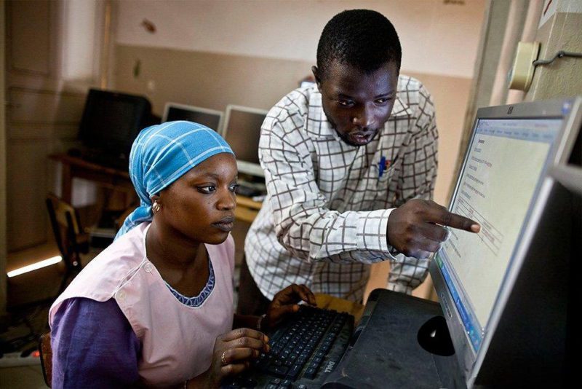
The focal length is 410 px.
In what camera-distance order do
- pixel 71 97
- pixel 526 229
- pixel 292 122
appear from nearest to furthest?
pixel 526 229 → pixel 292 122 → pixel 71 97

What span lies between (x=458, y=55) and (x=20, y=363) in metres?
2.91

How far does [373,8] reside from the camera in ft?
8.39

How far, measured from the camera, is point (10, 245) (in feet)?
9.89

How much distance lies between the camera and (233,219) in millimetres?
844

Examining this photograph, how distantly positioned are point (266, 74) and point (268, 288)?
7.11 feet

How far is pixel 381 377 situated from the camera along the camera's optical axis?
22.2 inches

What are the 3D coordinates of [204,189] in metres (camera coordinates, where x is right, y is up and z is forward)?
(-0.17, 0.01, 0.81)

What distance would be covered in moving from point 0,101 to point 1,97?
0.03 metres

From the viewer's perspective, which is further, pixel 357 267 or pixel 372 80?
pixel 357 267

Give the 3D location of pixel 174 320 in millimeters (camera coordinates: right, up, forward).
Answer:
(-225, -243, 792)

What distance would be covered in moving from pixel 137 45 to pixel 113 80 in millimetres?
419

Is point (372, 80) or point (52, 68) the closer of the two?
point (372, 80)

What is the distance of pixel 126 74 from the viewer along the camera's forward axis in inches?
143

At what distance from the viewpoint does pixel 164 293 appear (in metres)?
0.79

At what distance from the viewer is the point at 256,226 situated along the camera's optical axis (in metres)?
1.29

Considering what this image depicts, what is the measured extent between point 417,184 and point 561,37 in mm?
491

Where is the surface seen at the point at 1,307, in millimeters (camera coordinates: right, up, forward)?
(-1673, -653, 2359)

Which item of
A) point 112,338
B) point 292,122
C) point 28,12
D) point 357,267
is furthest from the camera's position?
point 28,12

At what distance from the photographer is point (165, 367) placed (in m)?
0.77

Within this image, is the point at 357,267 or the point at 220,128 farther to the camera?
the point at 220,128

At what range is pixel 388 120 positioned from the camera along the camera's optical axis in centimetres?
107

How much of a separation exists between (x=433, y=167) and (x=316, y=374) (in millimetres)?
705
